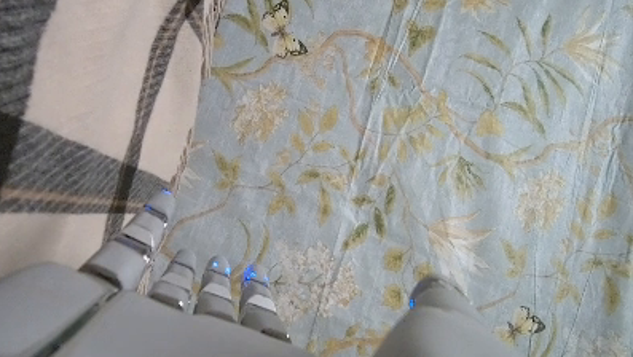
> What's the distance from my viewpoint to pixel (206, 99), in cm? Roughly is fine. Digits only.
51
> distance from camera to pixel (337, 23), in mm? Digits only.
582
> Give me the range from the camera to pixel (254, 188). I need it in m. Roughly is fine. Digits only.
0.50
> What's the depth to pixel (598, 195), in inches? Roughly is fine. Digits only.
24
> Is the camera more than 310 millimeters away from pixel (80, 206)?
No.
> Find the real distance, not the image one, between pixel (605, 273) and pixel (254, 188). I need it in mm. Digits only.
524
